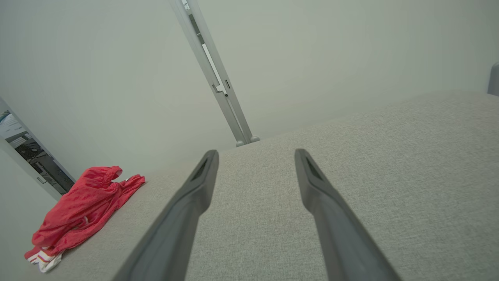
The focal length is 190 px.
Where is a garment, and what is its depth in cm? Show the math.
Position in the image: (76, 217)
Edges: (62, 196), (98, 230)
Size in pixels = √((98 − 62)² + (230 − 196)²) = 50 px
True size ≈ 10.6 cm
Distance = focal length × true size / size in pixels = 190 × 10.6 / 50 = 40.3 cm
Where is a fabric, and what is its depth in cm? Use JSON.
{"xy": [406, 156], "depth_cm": 26.7}
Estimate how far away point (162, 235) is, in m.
0.061
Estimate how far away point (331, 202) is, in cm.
7.6
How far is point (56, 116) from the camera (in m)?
0.865
